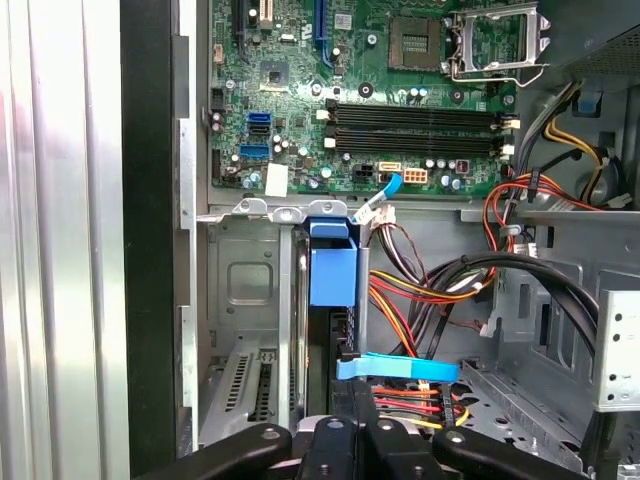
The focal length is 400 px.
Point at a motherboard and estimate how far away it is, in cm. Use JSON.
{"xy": [336, 90], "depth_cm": 31.2}
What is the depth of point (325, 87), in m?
0.31
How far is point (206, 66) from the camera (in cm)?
30.0
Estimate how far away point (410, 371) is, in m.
0.18
